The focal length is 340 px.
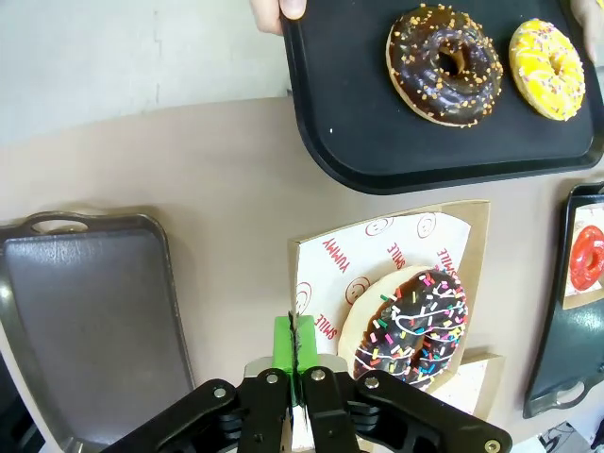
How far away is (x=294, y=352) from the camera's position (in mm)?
120

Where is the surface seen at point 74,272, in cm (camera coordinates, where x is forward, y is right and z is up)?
(34.2, -27.0, -4.9)

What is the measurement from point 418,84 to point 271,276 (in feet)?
0.797

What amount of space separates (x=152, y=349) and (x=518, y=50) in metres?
0.473

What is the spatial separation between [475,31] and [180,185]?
301 mm

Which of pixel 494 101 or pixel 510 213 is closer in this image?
pixel 494 101

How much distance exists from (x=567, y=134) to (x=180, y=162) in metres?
0.376

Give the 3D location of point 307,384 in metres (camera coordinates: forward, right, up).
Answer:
(0.097, 0.002, -0.047)

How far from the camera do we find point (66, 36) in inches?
32.64

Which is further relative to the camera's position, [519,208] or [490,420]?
[490,420]

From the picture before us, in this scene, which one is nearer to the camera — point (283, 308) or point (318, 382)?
point (318, 382)

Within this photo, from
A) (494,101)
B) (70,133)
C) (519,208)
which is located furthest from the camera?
(519,208)

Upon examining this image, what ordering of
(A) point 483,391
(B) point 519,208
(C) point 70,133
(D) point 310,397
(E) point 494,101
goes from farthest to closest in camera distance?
(A) point 483,391 > (B) point 519,208 > (C) point 70,133 > (E) point 494,101 > (D) point 310,397

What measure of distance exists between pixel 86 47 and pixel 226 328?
1.060 metres

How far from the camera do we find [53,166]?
1.046 ft

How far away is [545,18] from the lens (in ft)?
0.666

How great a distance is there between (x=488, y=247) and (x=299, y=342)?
0.339m

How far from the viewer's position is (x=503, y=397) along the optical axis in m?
0.430

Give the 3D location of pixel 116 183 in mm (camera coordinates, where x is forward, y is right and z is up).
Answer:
(329, -199, 51)

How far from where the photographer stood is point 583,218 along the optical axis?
0.343 meters

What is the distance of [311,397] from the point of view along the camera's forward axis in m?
0.090

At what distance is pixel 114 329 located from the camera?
35.9 cm

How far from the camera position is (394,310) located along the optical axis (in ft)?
0.524
